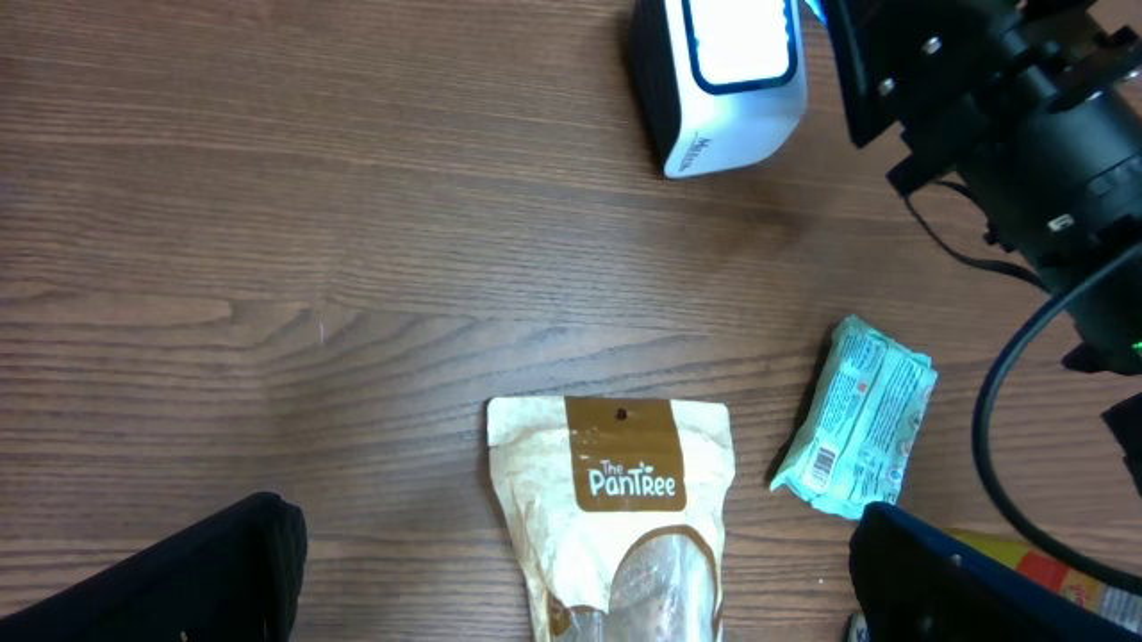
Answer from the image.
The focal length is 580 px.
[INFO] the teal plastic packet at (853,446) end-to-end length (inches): 4.6
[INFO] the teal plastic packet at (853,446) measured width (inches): 2.8
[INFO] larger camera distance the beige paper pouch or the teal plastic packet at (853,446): teal plastic packet
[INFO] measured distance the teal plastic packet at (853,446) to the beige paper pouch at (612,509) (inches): 6.5
